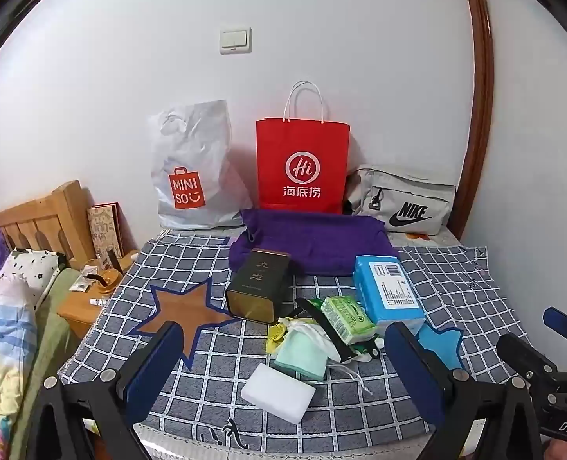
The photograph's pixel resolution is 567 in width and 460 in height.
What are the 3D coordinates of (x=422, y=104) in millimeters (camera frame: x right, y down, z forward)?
(432, -409, 594)

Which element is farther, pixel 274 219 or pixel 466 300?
pixel 274 219

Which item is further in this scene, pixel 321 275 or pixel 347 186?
pixel 347 186

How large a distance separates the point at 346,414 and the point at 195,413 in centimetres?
19.7

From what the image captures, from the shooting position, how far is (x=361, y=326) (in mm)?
286

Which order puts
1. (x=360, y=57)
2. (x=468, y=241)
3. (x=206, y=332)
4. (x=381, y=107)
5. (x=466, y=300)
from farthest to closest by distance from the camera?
(x=468, y=241) → (x=381, y=107) → (x=360, y=57) → (x=466, y=300) → (x=206, y=332)

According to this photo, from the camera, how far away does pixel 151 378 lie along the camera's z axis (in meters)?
0.067

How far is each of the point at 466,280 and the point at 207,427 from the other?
2.038ft

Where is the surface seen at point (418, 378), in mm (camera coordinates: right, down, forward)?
(52, 55, 68)

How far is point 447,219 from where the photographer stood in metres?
0.784

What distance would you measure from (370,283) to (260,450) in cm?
30.3

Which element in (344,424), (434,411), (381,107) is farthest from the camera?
(381,107)

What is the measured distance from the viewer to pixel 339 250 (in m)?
0.547

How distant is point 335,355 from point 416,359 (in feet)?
0.748

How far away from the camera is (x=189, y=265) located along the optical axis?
490 mm

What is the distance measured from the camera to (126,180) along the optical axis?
0.713 m

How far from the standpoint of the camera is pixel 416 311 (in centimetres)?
32.0

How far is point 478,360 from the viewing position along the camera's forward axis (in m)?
0.268

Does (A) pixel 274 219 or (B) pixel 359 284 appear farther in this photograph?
(A) pixel 274 219

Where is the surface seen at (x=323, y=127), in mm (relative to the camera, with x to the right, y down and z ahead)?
(95, -250, 539)

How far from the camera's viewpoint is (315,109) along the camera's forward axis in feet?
2.051

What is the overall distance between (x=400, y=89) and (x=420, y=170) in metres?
0.278

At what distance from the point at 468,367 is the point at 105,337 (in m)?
0.622
